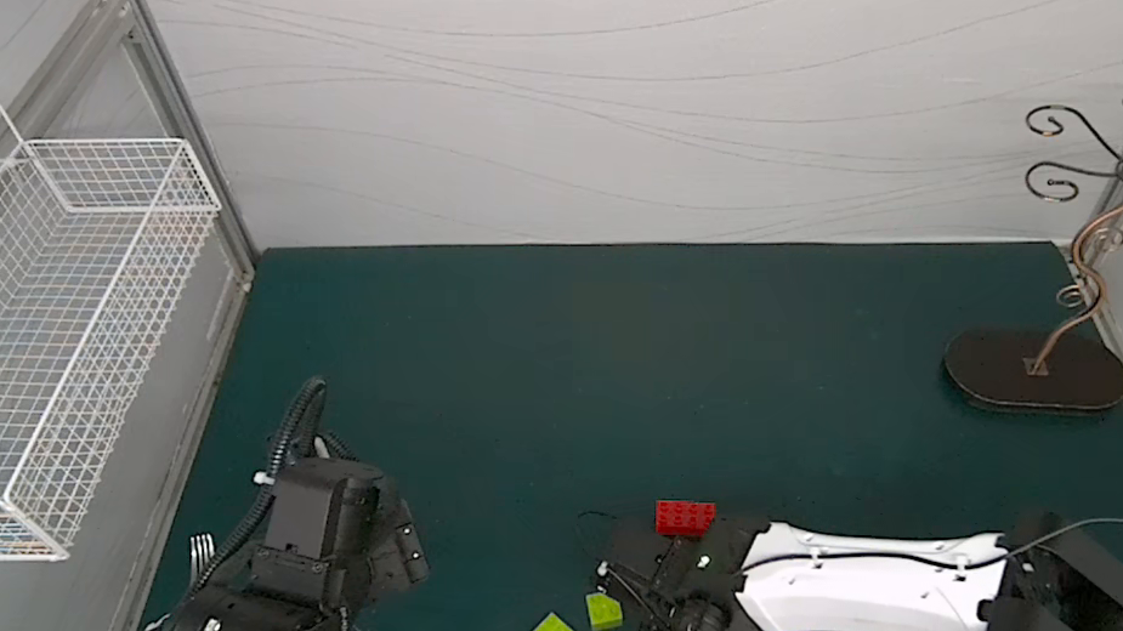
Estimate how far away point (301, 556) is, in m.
0.551
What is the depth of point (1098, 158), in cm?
89.9
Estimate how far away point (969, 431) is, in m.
1.064
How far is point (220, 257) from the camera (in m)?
1.232
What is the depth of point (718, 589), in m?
0.612
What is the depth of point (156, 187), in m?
0.729
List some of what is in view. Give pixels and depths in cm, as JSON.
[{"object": "black metal hook stand", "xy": [1004, 367], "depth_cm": 110.0}]
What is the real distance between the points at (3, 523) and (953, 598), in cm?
58.8
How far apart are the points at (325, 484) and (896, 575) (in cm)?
35.5
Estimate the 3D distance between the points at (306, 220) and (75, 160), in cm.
42.9
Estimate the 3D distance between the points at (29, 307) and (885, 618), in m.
0.727
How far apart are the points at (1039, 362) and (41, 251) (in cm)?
107.4
